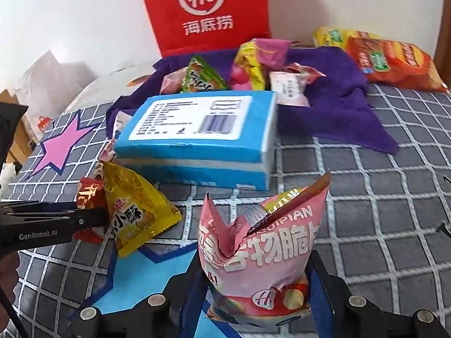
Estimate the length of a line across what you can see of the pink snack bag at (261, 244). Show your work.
Physical span ~ 4.7 cm
Edges: (198, 237), (312, 250)
Span in pixels = sqrt((312 - 198)**2 + (250 - 237)**2) = 115 px
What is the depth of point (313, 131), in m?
0.257
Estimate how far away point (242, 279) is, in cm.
8.8
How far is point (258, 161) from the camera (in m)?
0.189
